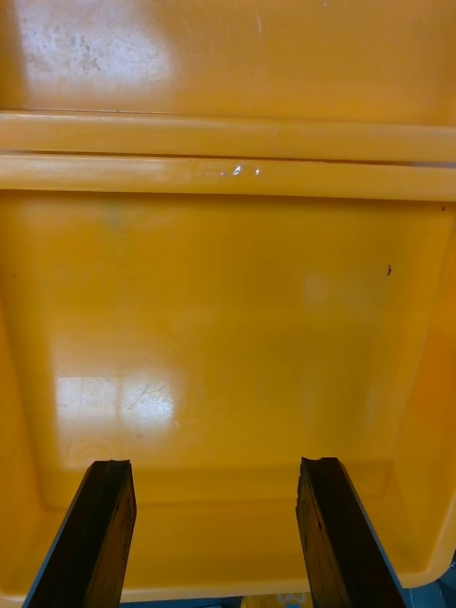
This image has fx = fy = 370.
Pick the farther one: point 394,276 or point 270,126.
point 394,276
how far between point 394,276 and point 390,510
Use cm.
21.1
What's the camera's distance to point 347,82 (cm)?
21.2
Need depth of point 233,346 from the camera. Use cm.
26.8
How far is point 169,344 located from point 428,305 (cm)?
18.8
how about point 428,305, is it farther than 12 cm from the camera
yes
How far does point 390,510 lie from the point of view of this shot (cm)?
32.0
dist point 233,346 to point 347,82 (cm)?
18.0
